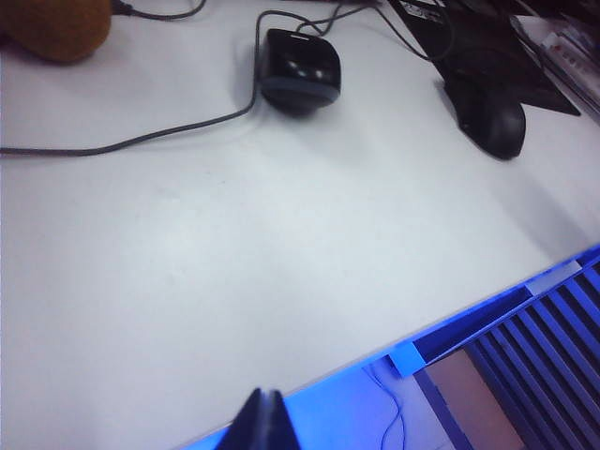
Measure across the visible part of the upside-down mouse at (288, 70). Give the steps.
Physical size: about 5.3 cm
Edges: (261, 67), (340, 78)
Size in pixels = sqrt((340 - 261)^2 + (78 - 67)^2) = 80 px
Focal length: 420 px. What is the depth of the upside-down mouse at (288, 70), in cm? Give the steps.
Distance from the camera = focal length * physical size / size in pixels = 420 * 5.3 / 80 = 27.8 cm
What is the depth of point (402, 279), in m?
0.257
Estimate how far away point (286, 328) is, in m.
0.206
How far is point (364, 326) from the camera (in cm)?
22.5
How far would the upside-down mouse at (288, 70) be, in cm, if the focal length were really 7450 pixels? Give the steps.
Distance from the camera = focal length * physical size / size in pixels = 7450 * 5.3 / 80 = 493.6 cm
